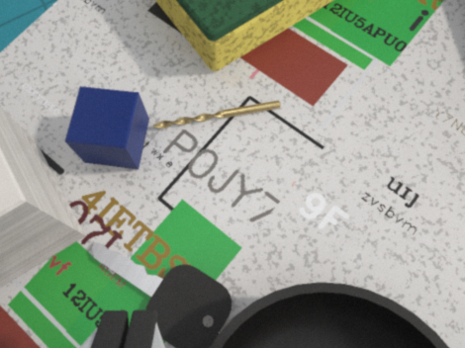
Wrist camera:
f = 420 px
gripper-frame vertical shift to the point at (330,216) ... Up: 1.0 centimeters
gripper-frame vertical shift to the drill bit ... Up: 4.6 centimeters
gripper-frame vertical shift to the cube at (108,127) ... Up: 4.4 centimeters
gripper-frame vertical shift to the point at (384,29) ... Up: 8.2 centimeters
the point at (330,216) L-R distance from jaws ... Right: 6.8 centimeters
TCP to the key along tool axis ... 4.7 centimeters
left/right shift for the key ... Right: 0.9 centimeters
